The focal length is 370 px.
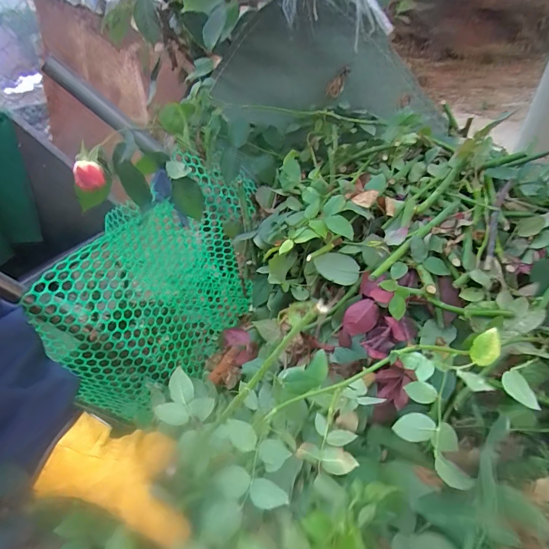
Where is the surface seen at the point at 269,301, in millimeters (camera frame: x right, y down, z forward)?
(-7, 41, 563)

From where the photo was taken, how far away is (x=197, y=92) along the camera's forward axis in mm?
572

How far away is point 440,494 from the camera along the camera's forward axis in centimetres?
34.8

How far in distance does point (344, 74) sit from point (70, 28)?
1.527 metres

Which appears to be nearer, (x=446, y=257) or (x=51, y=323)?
(x=446, y=257)

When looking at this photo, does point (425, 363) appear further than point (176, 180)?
No

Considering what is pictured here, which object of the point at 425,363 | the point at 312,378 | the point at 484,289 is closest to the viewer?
the point at 425,363

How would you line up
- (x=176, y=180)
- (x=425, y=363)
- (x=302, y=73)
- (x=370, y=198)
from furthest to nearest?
(x=302, y=73), (x=176, y=180), (x=370, y=198), (x=425, y=363)

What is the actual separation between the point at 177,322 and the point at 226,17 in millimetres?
458

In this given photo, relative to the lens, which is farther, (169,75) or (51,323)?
(169,75)

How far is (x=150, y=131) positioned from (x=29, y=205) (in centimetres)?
64.1

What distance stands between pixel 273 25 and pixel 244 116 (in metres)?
0.144

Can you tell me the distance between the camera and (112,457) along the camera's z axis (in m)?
0.367

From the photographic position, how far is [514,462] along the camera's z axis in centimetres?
33.0

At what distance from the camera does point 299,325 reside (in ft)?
1.639

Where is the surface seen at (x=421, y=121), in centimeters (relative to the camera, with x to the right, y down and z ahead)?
(20.4, -21.1, 51.6)

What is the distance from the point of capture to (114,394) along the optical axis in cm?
57.7

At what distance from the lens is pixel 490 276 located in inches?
15.51

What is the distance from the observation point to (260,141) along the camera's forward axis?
2.078 feet

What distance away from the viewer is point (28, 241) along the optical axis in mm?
988

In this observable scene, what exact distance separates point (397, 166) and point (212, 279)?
1.188 ft

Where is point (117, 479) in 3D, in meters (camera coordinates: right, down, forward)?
(-0.150, 0.195, 0.356)

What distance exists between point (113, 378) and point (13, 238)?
2.178 ft
